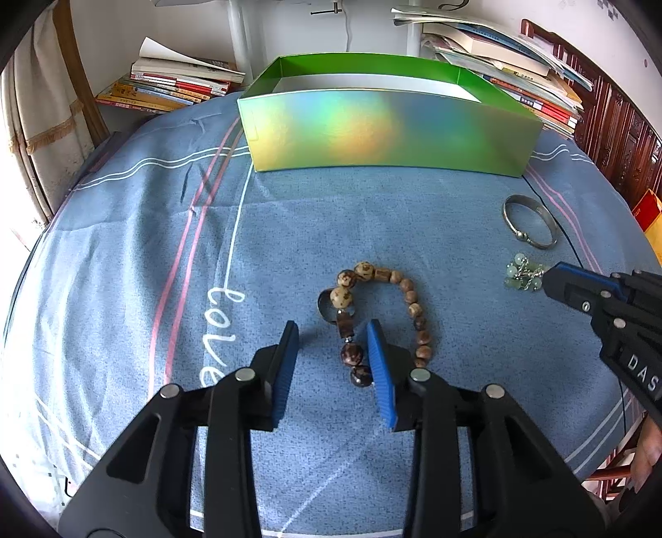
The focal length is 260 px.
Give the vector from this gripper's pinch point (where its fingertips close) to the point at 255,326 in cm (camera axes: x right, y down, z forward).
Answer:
(-4.1, 0.0, 0.1)

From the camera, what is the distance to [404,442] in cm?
9.4

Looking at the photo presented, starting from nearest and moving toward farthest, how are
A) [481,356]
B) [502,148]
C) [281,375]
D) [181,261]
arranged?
[281,375]
[481,356]
[181,261]
[502,148]

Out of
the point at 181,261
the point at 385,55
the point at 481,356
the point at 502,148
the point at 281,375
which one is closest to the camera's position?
the point at 281,375

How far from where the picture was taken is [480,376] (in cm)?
10.9

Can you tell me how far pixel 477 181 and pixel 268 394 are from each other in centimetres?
23.4

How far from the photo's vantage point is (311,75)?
0.289 m

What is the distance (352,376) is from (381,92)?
0.597 feet

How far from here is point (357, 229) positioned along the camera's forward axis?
0.170 metres

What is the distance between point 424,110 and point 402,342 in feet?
0.542

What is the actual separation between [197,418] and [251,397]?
0.020 metres

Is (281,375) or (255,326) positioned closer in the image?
(281,375)

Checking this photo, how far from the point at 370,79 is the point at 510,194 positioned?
9.85 inches

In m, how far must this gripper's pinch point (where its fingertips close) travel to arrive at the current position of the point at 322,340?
0.007

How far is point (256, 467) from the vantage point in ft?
0.289

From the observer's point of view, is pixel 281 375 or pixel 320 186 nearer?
pixel 281 375

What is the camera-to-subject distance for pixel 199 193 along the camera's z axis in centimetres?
20.2

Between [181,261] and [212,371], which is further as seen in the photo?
[181,261]

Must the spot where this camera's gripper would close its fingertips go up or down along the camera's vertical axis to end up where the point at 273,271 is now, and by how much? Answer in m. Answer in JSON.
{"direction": "up", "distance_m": 0.030}

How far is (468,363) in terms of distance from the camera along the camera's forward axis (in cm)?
11.4

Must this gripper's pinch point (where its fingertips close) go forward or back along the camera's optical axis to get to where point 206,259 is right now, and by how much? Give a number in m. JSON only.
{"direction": "forward", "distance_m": 0.029}

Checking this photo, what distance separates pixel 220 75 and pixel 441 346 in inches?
19.52

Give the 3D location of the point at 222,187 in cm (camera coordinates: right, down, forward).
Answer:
(-9.6, -6.7, 20.5)

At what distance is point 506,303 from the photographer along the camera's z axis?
13.2 centimetres

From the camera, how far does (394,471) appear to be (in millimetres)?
85

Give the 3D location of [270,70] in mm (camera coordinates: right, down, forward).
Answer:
(-70, -225, 229)

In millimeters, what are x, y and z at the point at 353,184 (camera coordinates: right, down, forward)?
(18, -63, 197)
